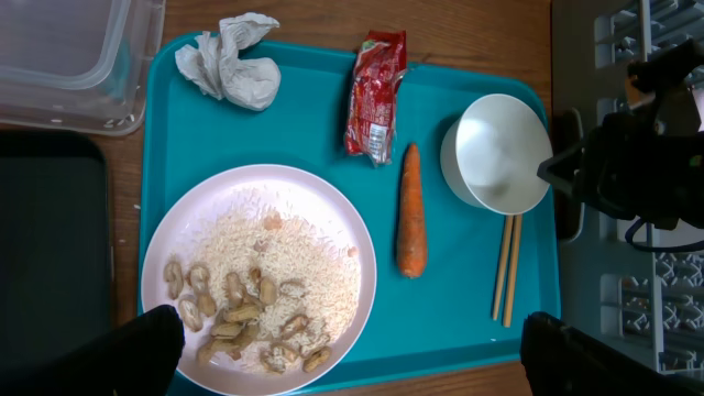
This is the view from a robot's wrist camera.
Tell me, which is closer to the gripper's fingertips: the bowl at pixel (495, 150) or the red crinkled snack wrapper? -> red crinkled snack wrapper
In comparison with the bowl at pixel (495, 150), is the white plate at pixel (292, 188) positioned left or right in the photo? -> left
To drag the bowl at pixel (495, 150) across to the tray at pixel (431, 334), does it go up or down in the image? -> down
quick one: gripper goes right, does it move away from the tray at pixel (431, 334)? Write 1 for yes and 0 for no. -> 0
